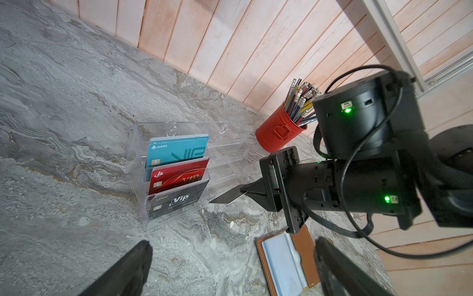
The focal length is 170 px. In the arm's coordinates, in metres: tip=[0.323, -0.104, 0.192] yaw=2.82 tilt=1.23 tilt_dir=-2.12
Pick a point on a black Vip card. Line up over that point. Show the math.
Black Vip card: at (179, 200)
Where the gripper would land: (153, 279)
Error right in the picture ≈ 0.005 m
Error up in the picture ≈ 0.091 m
Picture right, in the arm's axes = (cos(yaw), sin(yaw)) = (cos(2.82), sin(2.82)) = (-0.949, 0.316)
Picture up, in the arm's axes = (-sin(yaw), cos(yaw)) = (-0.316, -0.949)
Move = error right · picture right + error up · picture up = 0.005 · (-0.949, 0.316) + 0.091 · (-0.316, -0.949) = (-0.034, -0.085) m
New position = tip + move = (0.323, -0.104) + (-0.034, -0.085) = (0.289, -0.189) m
Distance to move = √((-0.034)² + (-0.085)²) = 0.092 m
Already lined up (within 0.02 m)? 0.092 ≥ 0.02, so no
